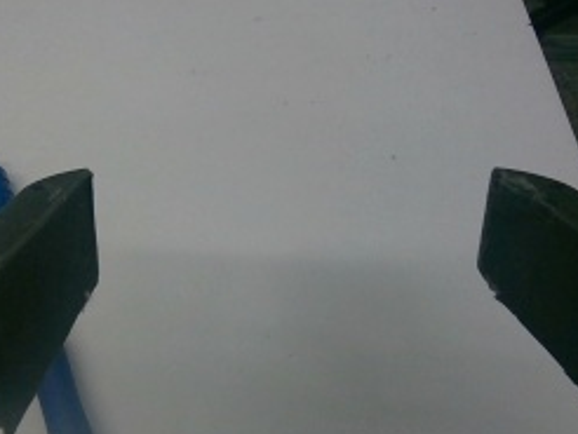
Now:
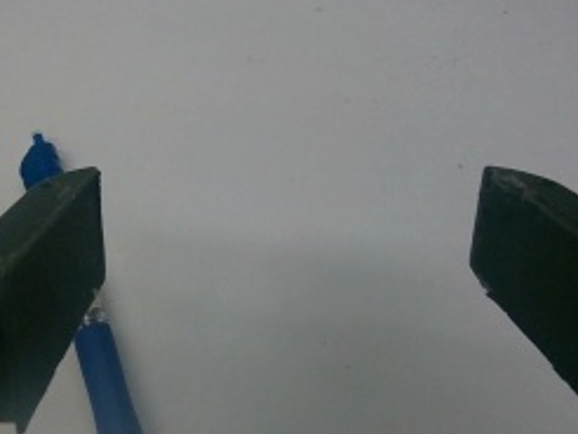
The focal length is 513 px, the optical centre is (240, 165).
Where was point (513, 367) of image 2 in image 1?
[445, 343]
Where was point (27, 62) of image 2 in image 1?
out of view
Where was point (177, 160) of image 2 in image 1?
[124, 174]
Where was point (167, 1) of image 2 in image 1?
[113, 22]
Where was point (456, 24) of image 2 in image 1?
[389, 24]
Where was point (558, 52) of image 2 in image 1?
[483, 43]
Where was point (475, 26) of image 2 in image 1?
[406, 24]
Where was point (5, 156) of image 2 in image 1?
out of view
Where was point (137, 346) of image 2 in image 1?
[88, 355]
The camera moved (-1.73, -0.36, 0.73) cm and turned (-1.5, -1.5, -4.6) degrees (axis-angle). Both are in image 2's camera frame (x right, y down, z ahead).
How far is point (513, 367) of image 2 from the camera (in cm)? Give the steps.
Same point in image 1: (445, 343)
Lens distortion: small
Without the rotation = (445, 343) rotated by (1.5, 1.5, 4.6) degrees = (444, 346)
Disparity in x = 444 − 513 = -69 px
Pixels from centre = 444 − 240 = 204 px
Depth = (focal length × move right − pixels from centre × move ahead) / disparity = (513 × (-1.73) − 204 × 0.73) / (-69) = (-887.49 − 148.92) / (-69) = -1036.41 / (-69) = 15.0 cm
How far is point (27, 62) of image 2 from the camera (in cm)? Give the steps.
Same point in image 1: out of view, so can't triangulate
Depth ≈ 25.7 cm
